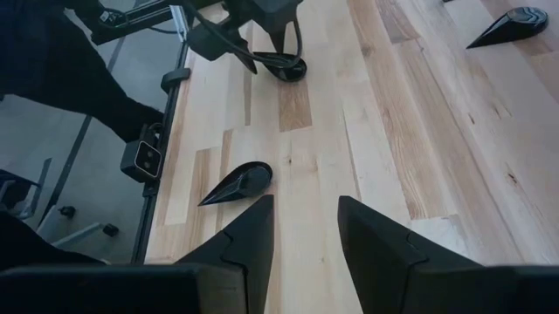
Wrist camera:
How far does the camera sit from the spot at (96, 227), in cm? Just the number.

141

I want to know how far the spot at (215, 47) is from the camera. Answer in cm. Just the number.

35

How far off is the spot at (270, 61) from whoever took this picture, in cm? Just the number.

44

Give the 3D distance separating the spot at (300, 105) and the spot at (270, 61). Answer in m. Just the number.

0.09

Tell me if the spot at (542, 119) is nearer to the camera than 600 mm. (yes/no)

yes

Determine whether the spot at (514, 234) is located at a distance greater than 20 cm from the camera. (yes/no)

yes

